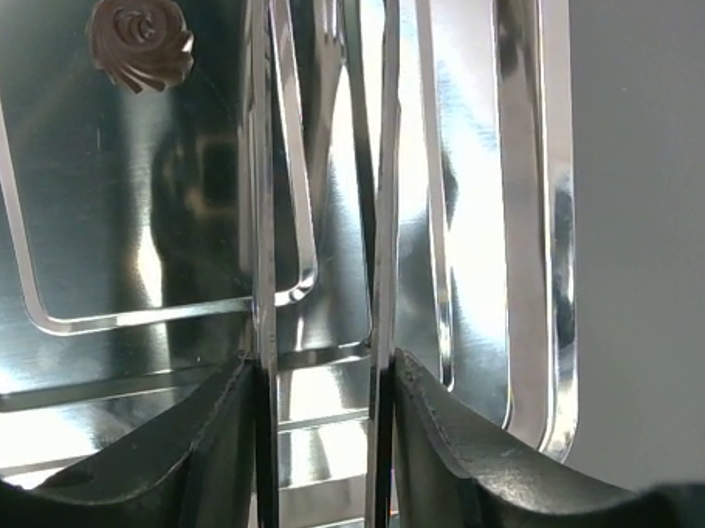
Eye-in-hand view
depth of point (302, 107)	0.186 metres.
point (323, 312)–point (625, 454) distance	0.130 metres.
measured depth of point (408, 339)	0.205 metres.
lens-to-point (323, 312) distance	0.197 metres.
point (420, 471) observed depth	0.099 metres.
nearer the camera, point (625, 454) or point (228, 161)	Point (228, 161).
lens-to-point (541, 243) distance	0.206 metres.
